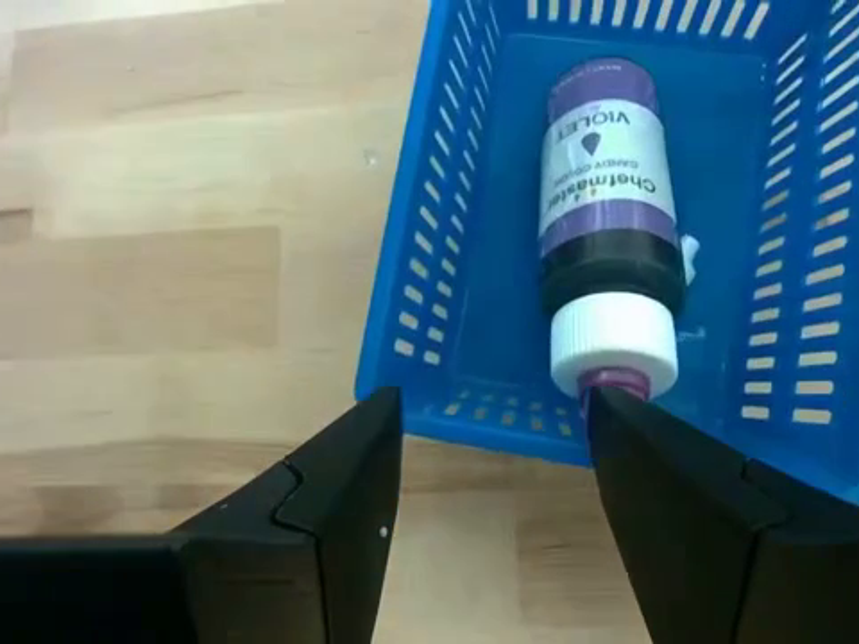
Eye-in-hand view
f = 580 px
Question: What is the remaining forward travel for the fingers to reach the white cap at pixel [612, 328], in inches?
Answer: 0.9 inches

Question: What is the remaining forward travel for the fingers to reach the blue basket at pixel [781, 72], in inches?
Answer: 4.3 inches

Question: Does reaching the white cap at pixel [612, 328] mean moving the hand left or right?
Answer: right

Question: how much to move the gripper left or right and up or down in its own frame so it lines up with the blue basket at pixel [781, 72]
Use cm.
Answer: 9.7 centimeters right and 6.6 centimeters up

